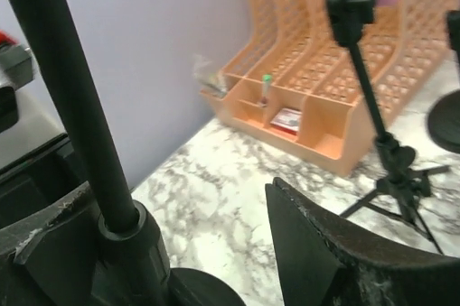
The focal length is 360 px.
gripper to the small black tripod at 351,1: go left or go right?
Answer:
right
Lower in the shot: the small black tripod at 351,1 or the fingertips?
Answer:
the fingertips
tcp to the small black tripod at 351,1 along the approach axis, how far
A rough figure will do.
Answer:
roughly 14 centimeters
